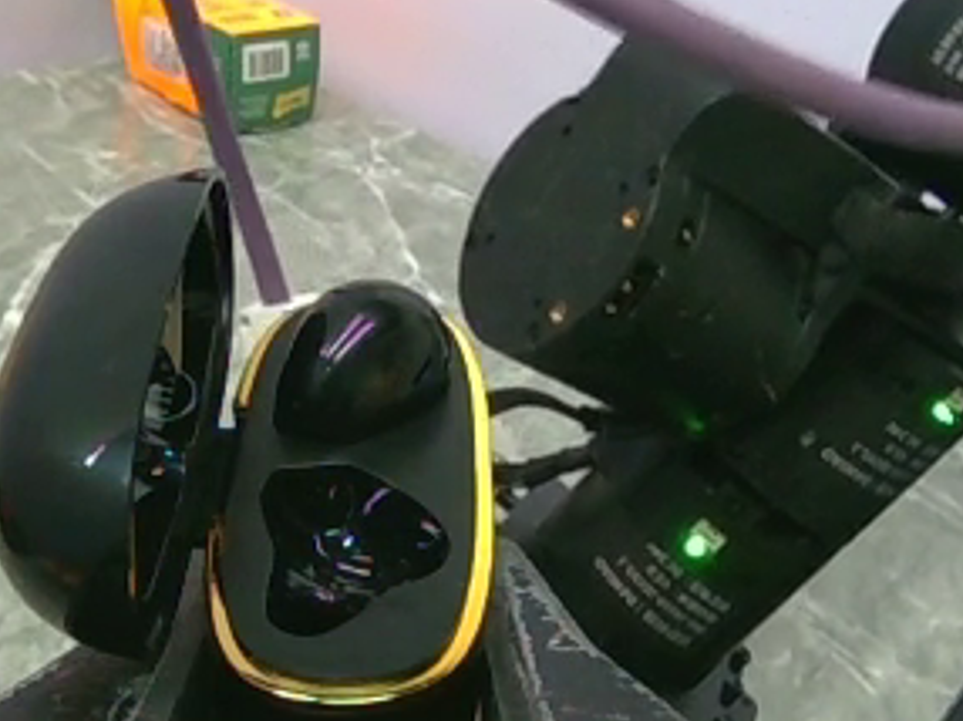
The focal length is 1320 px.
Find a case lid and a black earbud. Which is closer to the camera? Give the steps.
Case lid: at (102, 469), depth ≈ 9.2 cm
Black earbud: at (372, 345), depth ≈ 12.0 cm
Comparison: 9.2 < 12.0
Answer: case lid
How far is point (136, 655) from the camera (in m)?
0.100
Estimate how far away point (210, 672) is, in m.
0.106
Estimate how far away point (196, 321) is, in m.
0.116
